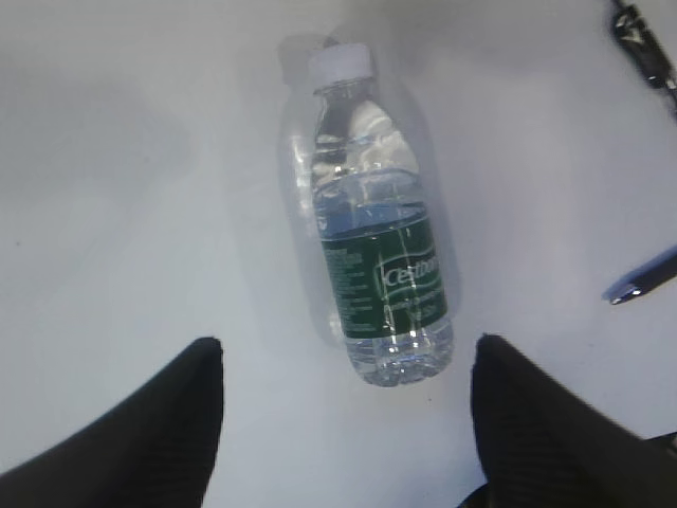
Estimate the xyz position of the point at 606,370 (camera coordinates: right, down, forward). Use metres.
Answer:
(0.169, 0.085, 0.332)

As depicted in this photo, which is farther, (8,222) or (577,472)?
(8,222)

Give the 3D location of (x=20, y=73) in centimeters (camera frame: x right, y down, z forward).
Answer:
(-17.6, -9.0, 29.0)

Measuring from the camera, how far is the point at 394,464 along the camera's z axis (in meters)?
0.334

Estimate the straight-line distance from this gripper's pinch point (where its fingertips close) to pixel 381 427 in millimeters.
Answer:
229

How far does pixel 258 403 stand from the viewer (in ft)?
1.065

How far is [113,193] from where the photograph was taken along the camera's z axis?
0.991 ft

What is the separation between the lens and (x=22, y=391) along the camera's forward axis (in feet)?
1.037

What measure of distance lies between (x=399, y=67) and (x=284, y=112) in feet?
0.232

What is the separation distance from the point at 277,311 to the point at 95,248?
112mm

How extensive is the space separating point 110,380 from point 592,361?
299 millimetres

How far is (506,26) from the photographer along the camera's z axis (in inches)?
11.67

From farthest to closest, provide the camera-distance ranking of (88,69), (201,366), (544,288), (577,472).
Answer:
1. (544,288)
2. (88,69)
3. (201,366)
4. (577,472)

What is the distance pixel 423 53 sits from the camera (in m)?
0.297

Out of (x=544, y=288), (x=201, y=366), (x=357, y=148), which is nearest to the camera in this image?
(x=201, y=366)

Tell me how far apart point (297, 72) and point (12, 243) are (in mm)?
192

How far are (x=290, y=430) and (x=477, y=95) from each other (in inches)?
9.15

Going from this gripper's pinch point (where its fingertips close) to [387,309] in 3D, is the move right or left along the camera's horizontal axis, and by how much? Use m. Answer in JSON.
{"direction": "right", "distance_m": 0.022}

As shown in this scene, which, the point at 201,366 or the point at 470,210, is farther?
the point at 470,210

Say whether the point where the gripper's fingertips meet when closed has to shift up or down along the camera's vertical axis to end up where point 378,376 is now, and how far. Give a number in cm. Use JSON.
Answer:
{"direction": "down", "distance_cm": 4.1}

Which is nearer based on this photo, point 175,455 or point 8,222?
point 175,455

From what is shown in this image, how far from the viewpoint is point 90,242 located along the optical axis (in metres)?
0.306

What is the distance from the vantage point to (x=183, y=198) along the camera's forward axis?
11.97 inches

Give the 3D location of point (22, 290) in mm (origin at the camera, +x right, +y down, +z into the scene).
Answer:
(-185, 31, 308)

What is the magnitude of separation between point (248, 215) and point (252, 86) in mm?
74

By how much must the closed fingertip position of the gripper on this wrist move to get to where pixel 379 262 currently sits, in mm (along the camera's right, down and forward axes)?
(18, -19, 135)

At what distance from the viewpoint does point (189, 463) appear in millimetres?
97
